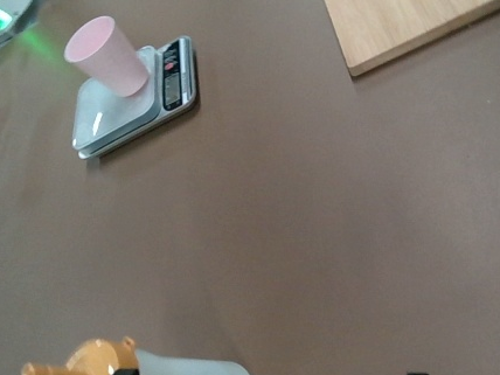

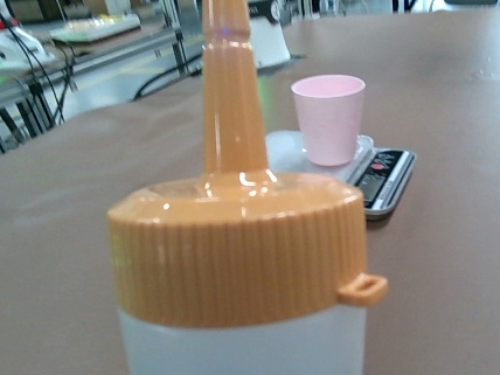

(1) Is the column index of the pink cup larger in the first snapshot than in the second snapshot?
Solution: no
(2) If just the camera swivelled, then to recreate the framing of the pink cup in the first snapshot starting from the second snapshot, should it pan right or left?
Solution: right
